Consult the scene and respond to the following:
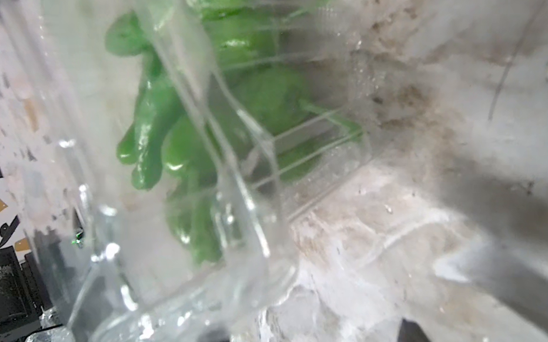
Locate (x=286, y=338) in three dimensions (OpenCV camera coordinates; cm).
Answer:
(0.7, 7.1, 19.4)

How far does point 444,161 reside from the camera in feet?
0.316

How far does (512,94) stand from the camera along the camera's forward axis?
0.255 feet

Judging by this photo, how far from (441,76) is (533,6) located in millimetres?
24

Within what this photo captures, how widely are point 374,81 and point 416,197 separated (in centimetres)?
3.2

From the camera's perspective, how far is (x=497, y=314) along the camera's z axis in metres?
0.099

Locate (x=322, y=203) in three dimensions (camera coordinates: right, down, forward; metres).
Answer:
(0.018, 0.010, 0.140)

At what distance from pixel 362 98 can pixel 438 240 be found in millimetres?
42

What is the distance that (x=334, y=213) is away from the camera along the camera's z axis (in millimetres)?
137

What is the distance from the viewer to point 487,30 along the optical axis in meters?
0.077

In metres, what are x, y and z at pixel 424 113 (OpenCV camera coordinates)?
(0.038, -0.014, 0.096)

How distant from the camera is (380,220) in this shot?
0.399 ft

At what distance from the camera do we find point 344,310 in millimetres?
151

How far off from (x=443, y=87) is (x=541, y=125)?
0.022 m

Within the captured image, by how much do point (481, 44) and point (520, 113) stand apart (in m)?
0.016

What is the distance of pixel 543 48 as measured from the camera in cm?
7.0

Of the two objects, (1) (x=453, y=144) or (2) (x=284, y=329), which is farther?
(2) (x=284, y=329)

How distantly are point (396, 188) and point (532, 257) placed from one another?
3.7 centimetres

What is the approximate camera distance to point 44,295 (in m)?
0.470
